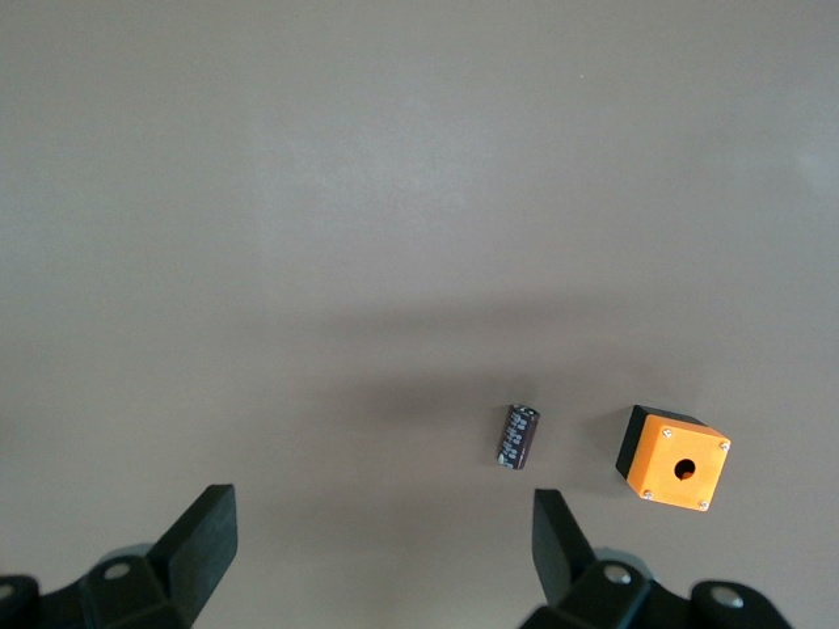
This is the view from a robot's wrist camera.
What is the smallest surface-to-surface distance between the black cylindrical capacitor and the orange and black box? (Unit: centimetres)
9.9

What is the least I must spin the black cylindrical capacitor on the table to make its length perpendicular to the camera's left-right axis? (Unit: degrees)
19

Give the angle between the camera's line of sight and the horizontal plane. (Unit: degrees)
81

